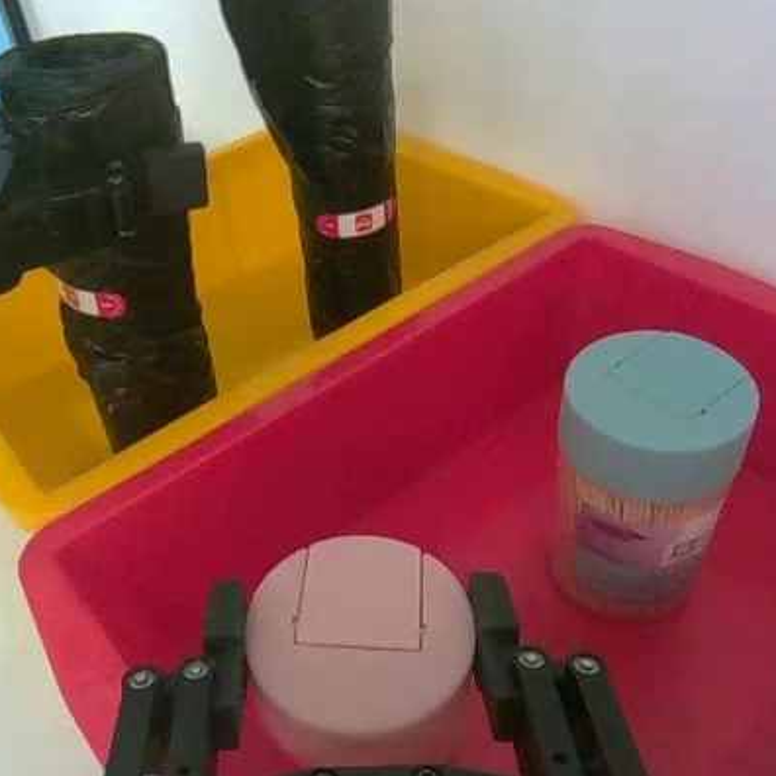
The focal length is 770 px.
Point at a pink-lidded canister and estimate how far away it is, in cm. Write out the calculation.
Position in the image: (355, 651)
Endpoints: (245, 649), (475, 649)
Apparent size = 475 - 245 = 230 px
Physical size ≈ 4.7 cm
Distance from the camera = focal length × physical size / apparent size = 770 × 4.7 / 230 = 15.7 cm
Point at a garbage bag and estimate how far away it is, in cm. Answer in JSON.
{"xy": [120, 298], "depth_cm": 25.5}
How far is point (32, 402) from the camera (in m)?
0.361
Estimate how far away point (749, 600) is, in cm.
24.0
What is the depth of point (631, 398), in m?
0.203
